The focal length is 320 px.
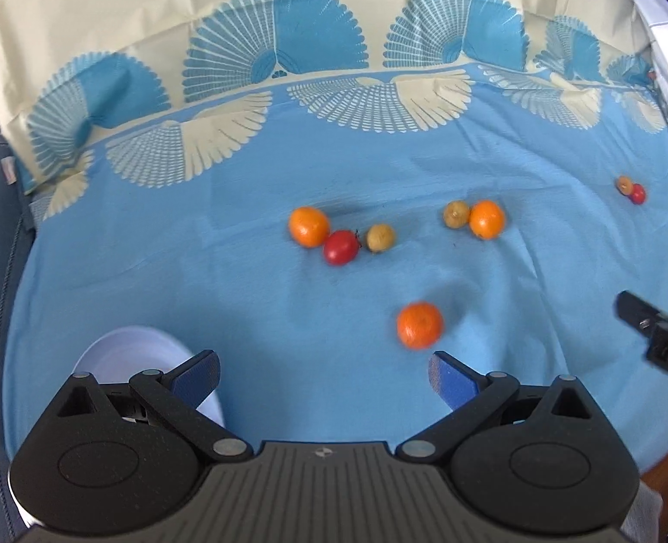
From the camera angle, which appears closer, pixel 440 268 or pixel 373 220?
pixel 440 268

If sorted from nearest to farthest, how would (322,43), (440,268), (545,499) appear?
(545,499) < (440,268) < (322,43)

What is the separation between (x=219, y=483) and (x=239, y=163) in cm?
36.2

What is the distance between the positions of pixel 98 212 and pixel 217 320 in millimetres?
252

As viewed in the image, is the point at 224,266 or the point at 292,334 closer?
the point at 292,334

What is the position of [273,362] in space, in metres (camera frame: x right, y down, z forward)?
(-0.050, 0.076, 0.259)

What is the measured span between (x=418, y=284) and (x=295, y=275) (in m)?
0.111

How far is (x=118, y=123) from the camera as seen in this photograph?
37.1 centimetres

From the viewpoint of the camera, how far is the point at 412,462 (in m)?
0.056

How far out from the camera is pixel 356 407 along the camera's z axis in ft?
0.781

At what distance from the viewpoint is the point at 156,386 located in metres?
0.081

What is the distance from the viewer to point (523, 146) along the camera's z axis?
1.106ft

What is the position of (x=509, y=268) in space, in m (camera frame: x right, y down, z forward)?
(0.166, -0.004, 0.273)

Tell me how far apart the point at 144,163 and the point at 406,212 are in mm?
341

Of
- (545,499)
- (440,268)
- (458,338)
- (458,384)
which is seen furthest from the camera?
(440,268)

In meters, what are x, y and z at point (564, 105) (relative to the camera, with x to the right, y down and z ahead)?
(0.376, -0.270, 0.370)

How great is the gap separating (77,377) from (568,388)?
15.5 centimetres

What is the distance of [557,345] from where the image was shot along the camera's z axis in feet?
0.771

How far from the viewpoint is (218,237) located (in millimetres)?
313

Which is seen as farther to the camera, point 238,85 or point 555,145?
point 238,85

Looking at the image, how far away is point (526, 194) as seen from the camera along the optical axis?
0.309 meters

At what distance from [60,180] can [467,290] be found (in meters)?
0.602

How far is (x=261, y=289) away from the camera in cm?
28.8
